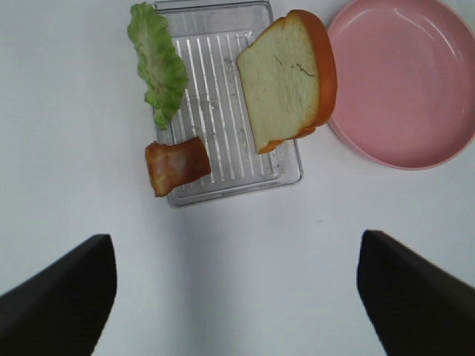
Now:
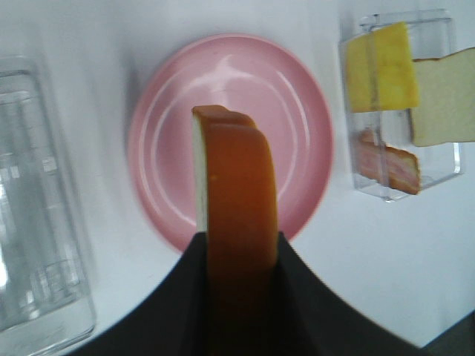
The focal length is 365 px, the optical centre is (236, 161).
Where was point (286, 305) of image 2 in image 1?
on the gripper
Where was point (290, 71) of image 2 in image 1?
[443, 18]
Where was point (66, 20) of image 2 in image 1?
out of view
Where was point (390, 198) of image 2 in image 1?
out of view
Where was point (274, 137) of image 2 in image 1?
[429, 75]
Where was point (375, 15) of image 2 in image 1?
out of view
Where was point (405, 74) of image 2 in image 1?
out of view
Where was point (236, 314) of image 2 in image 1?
out of view
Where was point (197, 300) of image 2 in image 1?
on the gripper
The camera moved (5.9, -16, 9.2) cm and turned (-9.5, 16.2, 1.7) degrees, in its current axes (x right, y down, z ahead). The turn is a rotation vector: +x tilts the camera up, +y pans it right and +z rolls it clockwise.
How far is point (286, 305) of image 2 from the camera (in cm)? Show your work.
Same point in image 1: it moves with the camera, so can't triangulate
Estimated depth ≈ 8.7 cm
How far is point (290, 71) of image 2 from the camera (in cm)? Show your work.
Same point in image 1: (443, 18)
Lens distortion: small
Without the rotation = (443, 18) rotated by (9.5, -16.2, -1.7) degrees = (328, -41)
Parallax in y = -41 − 71 = -112 px
Pixels from centre = -41 − 161 = -202 px
Depth = (focal length × move down − pixels from centre × move ahead) ÷ parallax = (365 × (-16) − (-202) × 9.2) ÷ (-112) = (-5840 − (-1858.4)) ÷ (-112) = -3981.6 ÷ (-112) = 35.5 cm
